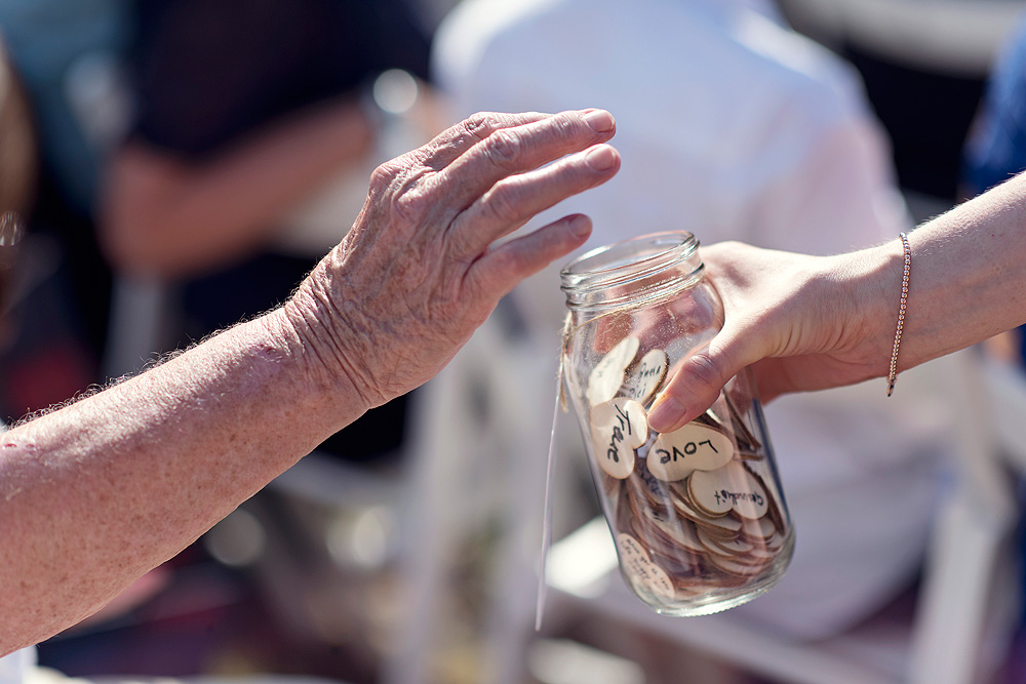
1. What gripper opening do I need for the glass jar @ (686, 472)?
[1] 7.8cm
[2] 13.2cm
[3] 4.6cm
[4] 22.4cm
[1]
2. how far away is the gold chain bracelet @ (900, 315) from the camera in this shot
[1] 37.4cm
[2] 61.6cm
[2]
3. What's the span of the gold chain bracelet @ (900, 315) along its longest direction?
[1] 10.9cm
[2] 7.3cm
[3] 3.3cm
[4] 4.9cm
[2]
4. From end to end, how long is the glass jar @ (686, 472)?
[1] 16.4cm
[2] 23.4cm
[1]
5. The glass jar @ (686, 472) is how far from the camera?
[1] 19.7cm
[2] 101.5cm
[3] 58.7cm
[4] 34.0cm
[3]
